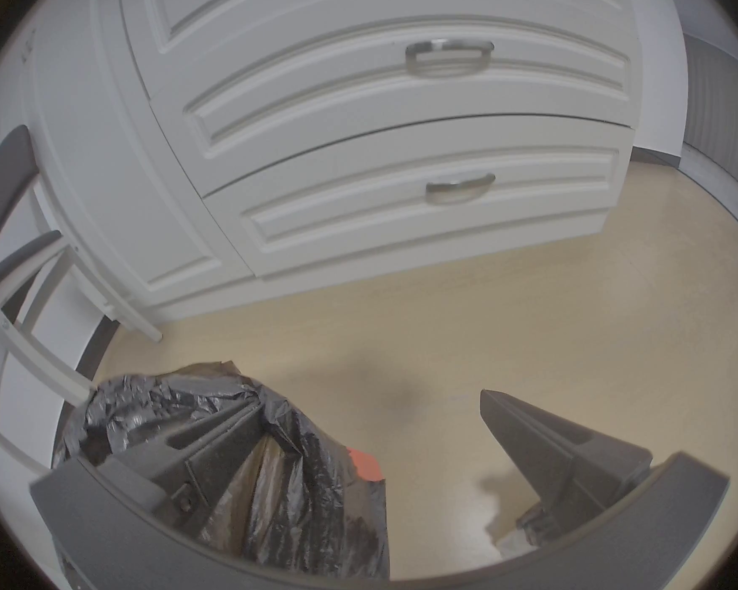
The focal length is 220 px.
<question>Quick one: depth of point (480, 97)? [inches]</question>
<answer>Roughly 7.7 inches.</answer>
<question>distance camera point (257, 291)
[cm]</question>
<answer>It's about 46.0 centimeters away.</answer>
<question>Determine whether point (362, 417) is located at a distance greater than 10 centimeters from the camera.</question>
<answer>yes</answer>
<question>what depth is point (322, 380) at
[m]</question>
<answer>0.329 meters, roughly.</answer>
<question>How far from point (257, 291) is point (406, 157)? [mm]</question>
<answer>Close to 403 millimeters.</answer>
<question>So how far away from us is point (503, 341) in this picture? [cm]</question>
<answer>Close to 28.8 centimeters.</answer>
